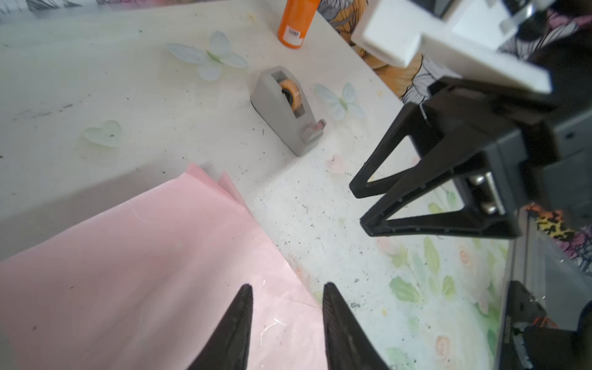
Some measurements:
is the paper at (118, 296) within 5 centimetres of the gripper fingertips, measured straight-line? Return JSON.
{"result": false}

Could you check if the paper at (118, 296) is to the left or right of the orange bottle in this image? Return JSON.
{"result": "left"}

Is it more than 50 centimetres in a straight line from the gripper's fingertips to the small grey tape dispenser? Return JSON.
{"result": false}

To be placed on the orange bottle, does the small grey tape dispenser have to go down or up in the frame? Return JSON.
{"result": "up"}

